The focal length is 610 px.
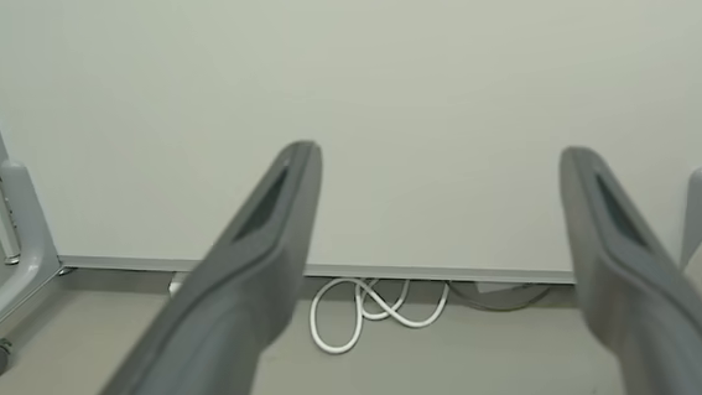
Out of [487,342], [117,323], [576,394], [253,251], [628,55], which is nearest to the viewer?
[253,251]

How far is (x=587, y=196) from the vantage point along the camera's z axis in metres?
0.088

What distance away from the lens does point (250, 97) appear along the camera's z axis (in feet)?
2.646

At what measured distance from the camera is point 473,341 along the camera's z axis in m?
0.852

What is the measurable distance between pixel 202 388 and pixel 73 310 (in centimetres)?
106.5

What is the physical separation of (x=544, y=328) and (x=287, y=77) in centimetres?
49.1

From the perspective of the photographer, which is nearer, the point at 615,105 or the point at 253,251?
the point at 253,251

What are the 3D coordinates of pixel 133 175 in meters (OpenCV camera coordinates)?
(-0.307, -0.034, 0.918)

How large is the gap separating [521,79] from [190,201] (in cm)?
50.2

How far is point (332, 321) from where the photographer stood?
92.7 centimetres

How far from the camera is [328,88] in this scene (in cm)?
77.1

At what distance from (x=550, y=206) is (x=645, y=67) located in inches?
8.55

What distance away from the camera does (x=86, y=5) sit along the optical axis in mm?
801

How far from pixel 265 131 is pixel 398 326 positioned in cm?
33.6

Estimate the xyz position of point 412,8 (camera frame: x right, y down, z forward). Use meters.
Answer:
(0.070, -0.221, 0.691)

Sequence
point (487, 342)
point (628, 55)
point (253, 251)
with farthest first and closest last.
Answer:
point (487, 342), point (628, 55), point (253, 251)

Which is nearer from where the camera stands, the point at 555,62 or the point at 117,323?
the point at 555,62

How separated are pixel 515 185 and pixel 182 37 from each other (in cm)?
46.4

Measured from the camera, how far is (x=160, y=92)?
0.838m

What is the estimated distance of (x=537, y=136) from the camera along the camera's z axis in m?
0.731

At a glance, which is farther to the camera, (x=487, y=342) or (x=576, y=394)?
(x=487, y=342)

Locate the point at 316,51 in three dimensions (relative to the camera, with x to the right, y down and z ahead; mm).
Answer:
(-44, -180, 750)

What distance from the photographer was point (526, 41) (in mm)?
675
